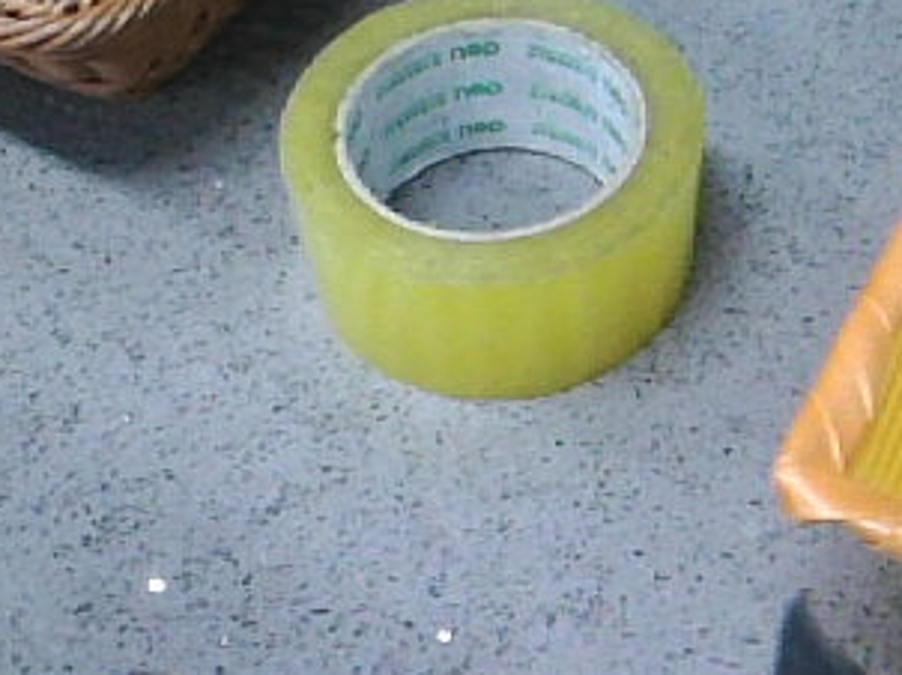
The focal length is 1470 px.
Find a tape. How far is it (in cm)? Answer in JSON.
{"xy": [443, 76], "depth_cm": 41.9}
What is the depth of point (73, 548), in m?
0.373
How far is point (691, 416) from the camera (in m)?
0.384
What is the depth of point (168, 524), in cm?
37.6
